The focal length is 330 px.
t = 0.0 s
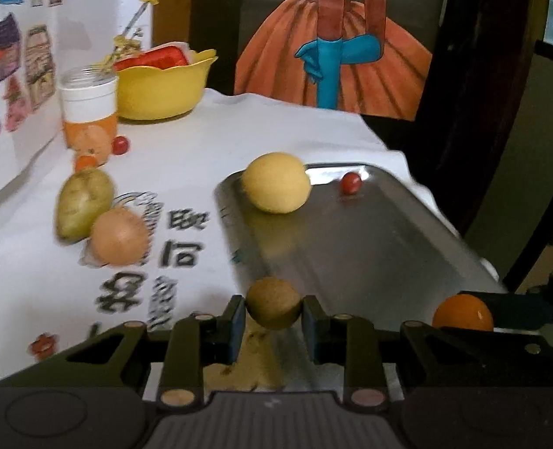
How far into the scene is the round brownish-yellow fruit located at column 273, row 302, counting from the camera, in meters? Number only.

0.157

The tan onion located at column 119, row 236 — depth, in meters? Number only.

0.220

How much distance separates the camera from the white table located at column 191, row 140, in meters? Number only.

0.437

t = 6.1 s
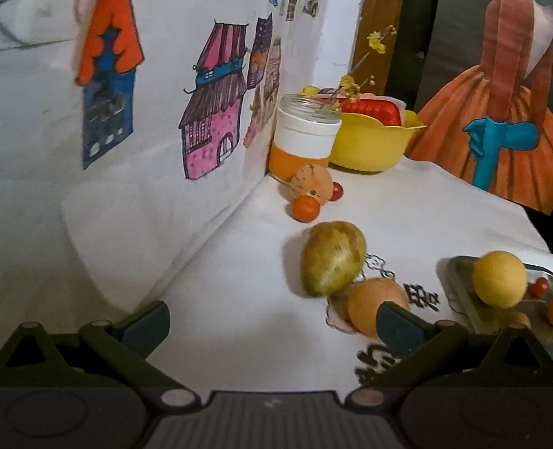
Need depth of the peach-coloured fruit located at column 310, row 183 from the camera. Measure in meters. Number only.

0.358

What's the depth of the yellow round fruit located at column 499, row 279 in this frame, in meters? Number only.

0.252

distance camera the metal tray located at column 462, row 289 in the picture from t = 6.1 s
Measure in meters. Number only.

0.276

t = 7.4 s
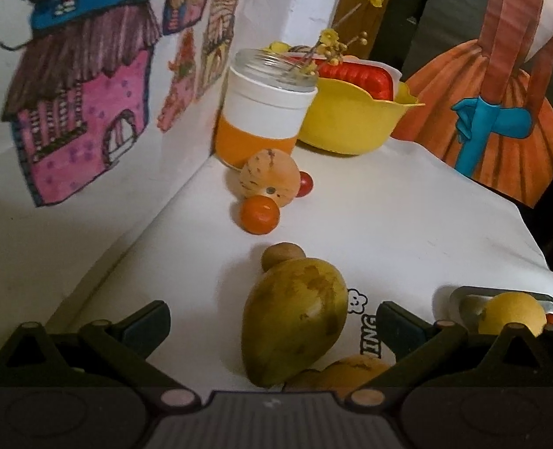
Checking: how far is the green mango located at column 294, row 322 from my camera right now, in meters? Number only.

0.142

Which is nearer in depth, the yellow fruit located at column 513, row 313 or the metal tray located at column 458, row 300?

yellow fruit

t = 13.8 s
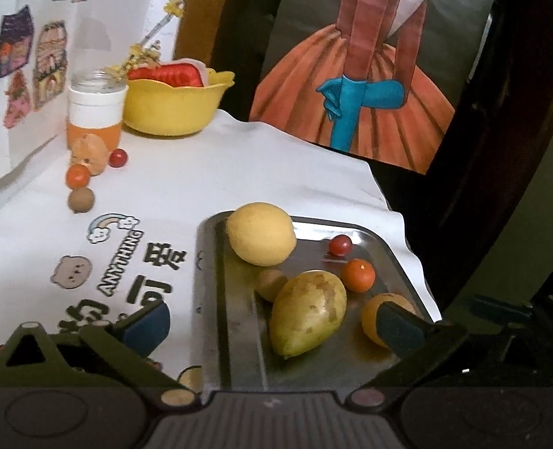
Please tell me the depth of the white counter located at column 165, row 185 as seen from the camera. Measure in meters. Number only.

0.378

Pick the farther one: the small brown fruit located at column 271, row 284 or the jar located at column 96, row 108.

jar

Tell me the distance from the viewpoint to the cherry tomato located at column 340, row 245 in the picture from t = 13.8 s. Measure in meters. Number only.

0.337

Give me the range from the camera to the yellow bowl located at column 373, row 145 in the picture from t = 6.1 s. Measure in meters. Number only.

0.447

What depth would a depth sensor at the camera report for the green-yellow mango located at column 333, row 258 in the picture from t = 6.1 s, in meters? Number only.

0.240

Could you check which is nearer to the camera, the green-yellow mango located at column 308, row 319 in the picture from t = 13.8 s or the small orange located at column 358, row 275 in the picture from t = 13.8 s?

green-yellow mango

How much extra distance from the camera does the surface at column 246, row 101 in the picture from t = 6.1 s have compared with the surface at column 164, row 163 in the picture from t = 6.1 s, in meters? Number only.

0.070

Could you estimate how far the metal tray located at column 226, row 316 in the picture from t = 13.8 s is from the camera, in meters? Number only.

0.244

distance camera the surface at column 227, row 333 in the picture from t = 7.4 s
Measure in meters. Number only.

0.176

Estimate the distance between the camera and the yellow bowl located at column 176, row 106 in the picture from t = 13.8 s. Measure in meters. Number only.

0.430

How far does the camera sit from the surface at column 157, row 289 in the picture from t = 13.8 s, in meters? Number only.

0.248

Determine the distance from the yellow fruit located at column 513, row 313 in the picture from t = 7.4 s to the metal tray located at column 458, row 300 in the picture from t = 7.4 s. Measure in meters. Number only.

0.054

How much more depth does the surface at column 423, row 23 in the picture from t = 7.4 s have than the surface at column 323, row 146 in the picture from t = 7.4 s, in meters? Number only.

0.199

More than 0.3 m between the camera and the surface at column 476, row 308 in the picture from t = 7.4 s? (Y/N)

N

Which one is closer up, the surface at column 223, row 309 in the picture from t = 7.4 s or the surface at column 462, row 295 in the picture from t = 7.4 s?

surface at column 223, row 309 in the picture from t = 7.4 s

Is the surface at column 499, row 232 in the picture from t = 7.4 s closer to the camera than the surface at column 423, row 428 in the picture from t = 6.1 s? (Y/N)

N

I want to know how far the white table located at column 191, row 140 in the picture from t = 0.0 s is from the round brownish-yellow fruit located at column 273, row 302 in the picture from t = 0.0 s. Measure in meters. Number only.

0.342

